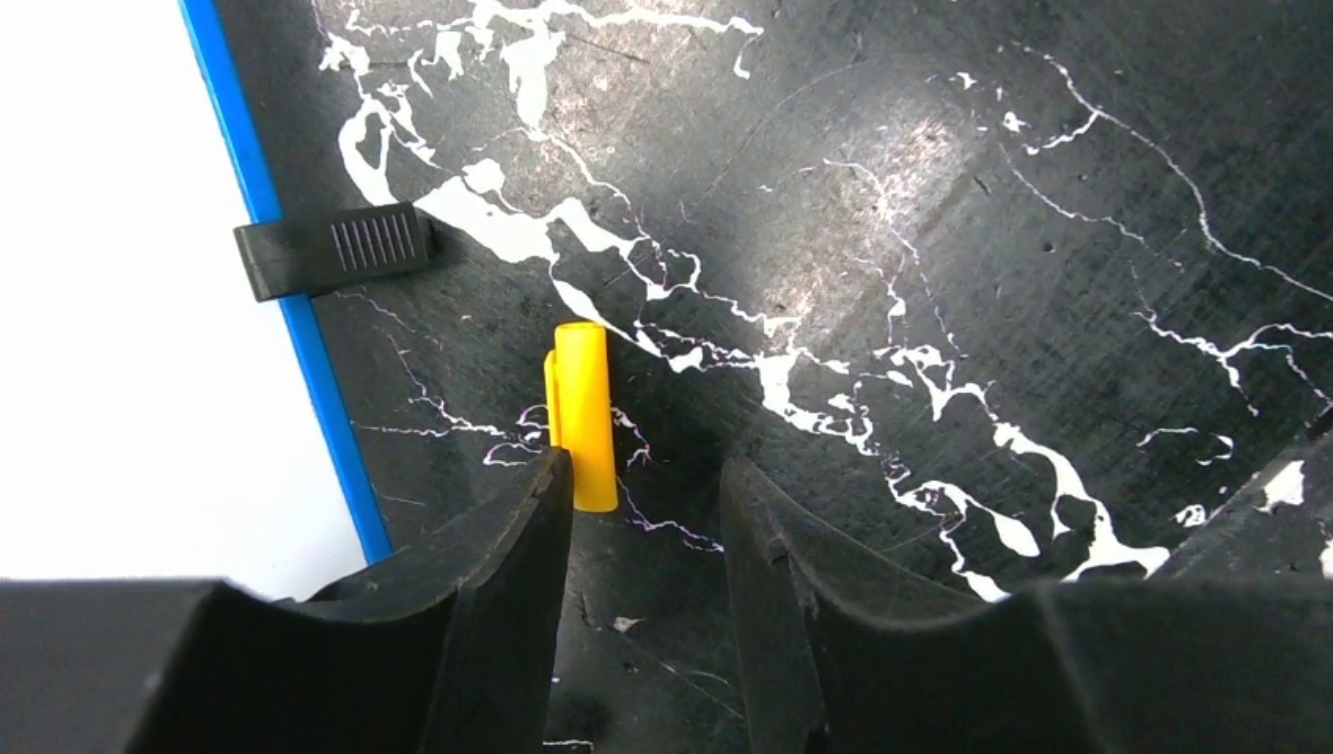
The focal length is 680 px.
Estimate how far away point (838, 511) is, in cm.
16.4
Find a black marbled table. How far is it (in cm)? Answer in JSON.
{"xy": [975, 236], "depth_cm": 14.7}
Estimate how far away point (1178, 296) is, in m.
0.150
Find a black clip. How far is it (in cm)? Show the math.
Location: (335, 252)
Opposite edges: (244, 265), (432, 238)
Span in the image = √((432 − 244)² + (265 − 238)²) = 190 px
Real span ≈ 3.4 cm
Distance = focal length × real span / span in the image = 680 × 3.4 / 190 = 12.2 cm
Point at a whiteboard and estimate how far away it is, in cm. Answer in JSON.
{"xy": [126, 314], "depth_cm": 10.6}
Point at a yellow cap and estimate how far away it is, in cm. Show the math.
Location: (582, 412)
Opposite edges: (573, 322), (587, 511)
Span in the image = √((587 − 573)² + (511 − 322)²) = 190 px
Real span ≈ 4.2 cm
Distance = focal length × real span / span in the image = 680 × 4.2 / 190 = 15.0 cm
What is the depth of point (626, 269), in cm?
15.0
